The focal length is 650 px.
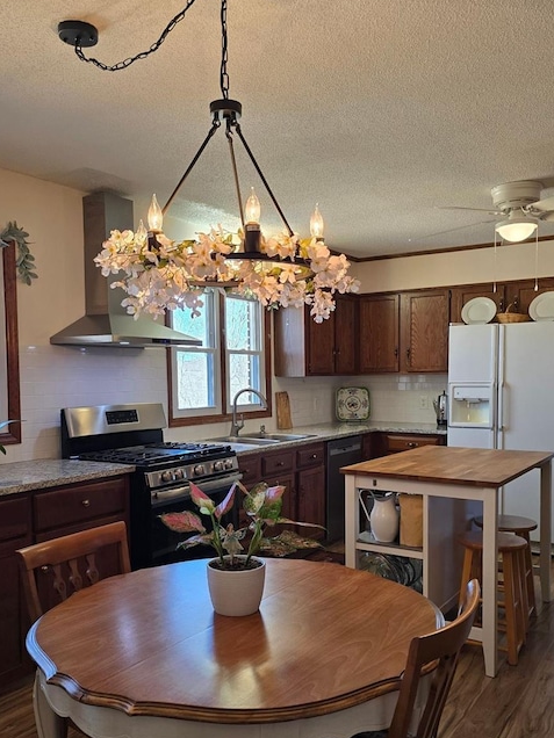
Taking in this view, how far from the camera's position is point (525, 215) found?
3.93 meters

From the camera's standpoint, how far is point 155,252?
195 cm

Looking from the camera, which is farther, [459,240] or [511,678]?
[459,240]

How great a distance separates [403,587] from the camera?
195 cm

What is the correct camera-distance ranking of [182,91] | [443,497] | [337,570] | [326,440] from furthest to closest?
[326,440], [443,497], [182,91], [337,570]

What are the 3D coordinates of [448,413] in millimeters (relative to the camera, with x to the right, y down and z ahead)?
(1416, 373, 5389)

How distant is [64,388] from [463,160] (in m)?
2.56

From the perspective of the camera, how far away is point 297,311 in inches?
222

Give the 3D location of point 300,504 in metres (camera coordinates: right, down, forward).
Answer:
(0.17, 1.00, 4.77)

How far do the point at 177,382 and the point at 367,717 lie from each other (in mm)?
3550

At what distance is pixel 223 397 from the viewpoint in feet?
16.8

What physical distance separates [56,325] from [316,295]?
2.14 m

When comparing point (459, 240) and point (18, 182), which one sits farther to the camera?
point (459, 240)

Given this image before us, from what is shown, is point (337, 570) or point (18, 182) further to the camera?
point (18, 182)

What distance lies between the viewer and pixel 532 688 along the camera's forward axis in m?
2.81

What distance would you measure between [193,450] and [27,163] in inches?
70.4

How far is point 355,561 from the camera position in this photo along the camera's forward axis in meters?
3.35

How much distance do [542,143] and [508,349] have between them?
2.06 meters

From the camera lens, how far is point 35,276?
3.67m

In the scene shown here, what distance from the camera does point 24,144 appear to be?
125 inches

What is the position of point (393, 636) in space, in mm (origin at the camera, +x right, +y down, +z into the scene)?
(286, 659, 1570)

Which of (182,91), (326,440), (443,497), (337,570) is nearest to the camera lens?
(337,570)

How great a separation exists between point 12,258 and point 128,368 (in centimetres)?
103
